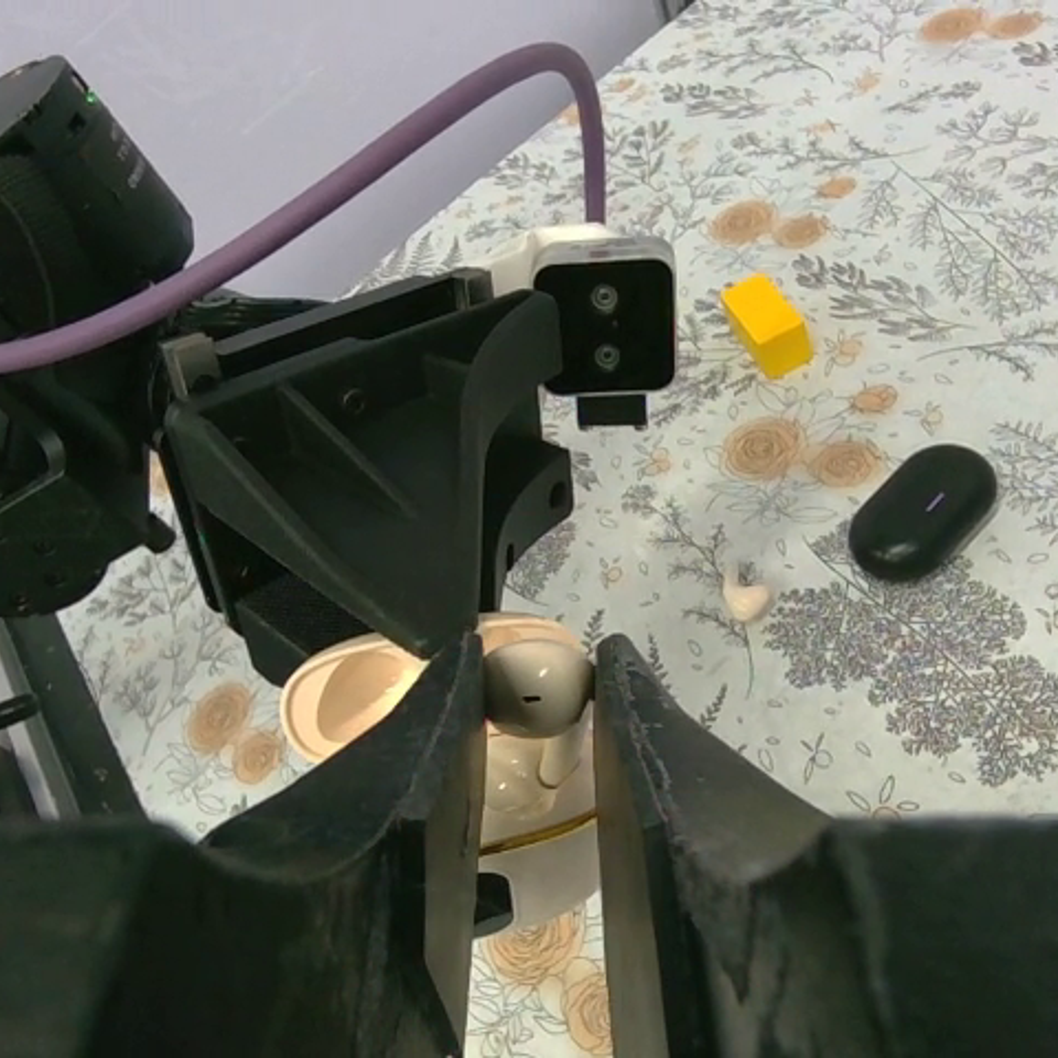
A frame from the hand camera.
Estimate the black glossy oval pebble's real width, not how big it looks in the image. Reply in plain English.
About 4.0 centimetres.
How far is the black glossy oval pebble @ (929, 508) from the small yellow block @ (765, 320)? Reply in plain English.
It's about 14.1 centimetres.
Looking at this photo, what's the depth of the black glossy oval pebble? Reply in plain English.
37.1 centimetres from the camera.
How long is the black glossy oval pebble, as best you can tell? Reply in plain English.
I'd say 6.4 centimetres.
